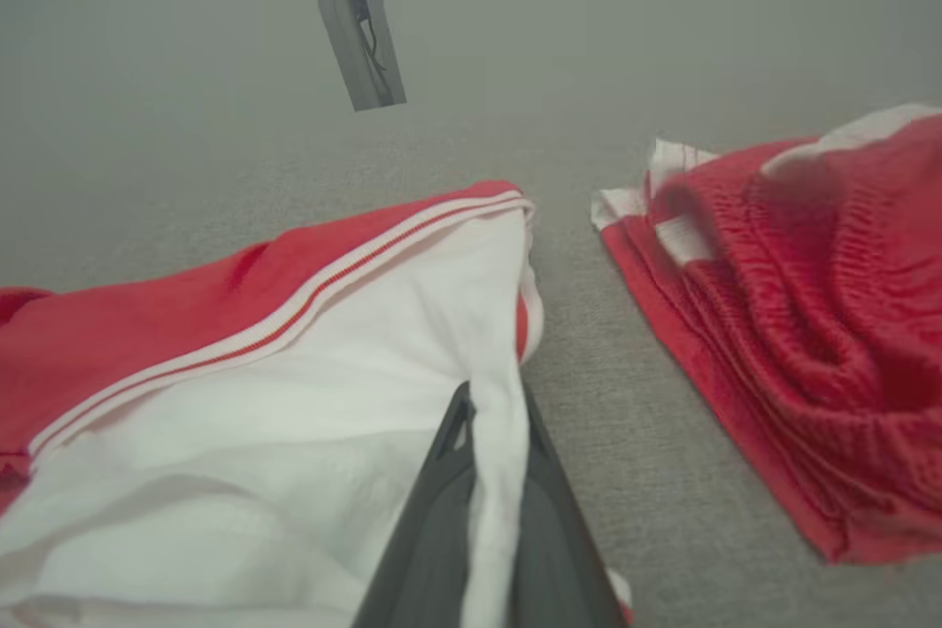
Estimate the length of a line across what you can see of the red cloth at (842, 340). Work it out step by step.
Physical size ≈ 10.1 cm
Edge pixels: (823, 156), (866, 562)
Size in the image = √((866 − 823)² + (562 − 156)²) = 408 px
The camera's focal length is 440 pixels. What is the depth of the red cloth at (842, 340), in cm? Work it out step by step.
Distance from the camera = focal length × physical size / size in the image = 440 × 10.1 / 408 = 10.9 cm
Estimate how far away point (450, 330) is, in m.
0.116
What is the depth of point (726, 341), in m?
0.118
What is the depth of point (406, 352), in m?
0.118
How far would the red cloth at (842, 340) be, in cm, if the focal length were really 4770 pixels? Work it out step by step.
Distance from the camera = focal length × physical size / size in the image = 4770 × 10.1 / 408 = 118.1 cm
